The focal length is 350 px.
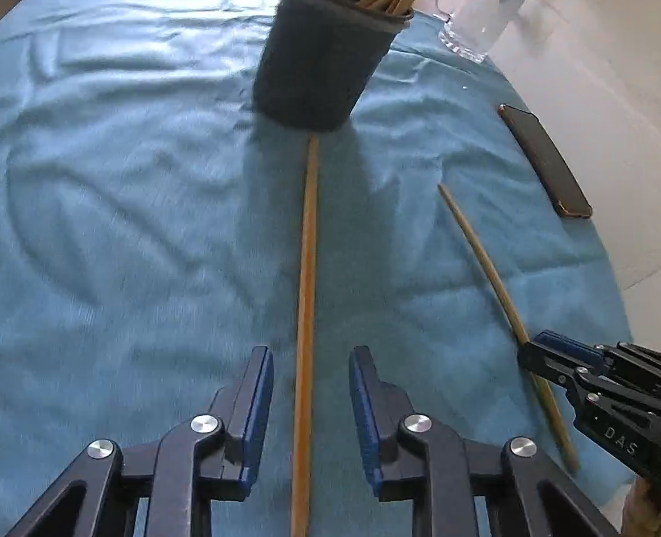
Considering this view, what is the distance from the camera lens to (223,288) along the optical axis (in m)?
0.161

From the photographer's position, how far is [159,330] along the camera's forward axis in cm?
14.1

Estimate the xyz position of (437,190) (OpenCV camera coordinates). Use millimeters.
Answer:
(80, -58, 247)

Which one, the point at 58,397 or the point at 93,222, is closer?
the point at 58,397

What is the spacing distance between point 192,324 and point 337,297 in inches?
2.92

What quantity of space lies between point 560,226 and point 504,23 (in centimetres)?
31.9

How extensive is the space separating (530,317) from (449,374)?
94 millimetres

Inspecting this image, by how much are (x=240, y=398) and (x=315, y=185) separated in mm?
146

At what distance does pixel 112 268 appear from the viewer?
0.144 meters

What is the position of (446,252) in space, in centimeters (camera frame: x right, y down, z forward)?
(7.6, -1.1, 22.2)

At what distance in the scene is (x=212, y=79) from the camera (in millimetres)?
221

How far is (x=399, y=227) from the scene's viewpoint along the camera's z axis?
21.7cm

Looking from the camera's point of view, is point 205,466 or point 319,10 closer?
point 205,466

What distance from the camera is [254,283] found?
6.60 inches

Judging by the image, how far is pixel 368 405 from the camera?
3.51 inches

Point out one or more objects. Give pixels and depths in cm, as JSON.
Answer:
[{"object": "straight chopstick", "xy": [306, 342], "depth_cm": 16.1}, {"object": "wrinkled blue cloth", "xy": [58, 172], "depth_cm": 15.1}, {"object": "dark tapered cup", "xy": [326, 58], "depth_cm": 17.4}]

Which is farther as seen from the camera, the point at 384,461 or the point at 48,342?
the point at 48,342

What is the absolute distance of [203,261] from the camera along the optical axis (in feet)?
0.536
